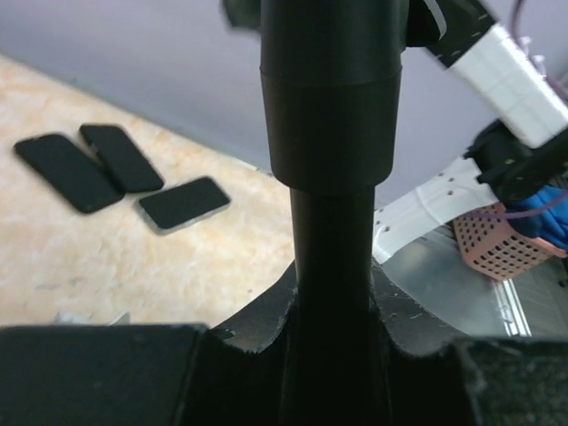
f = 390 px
Prompt: what is distance of the phone near 48,151 to the camera
A. 969 millimetres B. 340 millimetres C. 574 millimetres D. 1637 millimetres
Response: C.

Prompt: Could you tell me how long the phone near 48,151 is in the real world?
A. 69 millimetres B. 151 millimetres
Response: B.

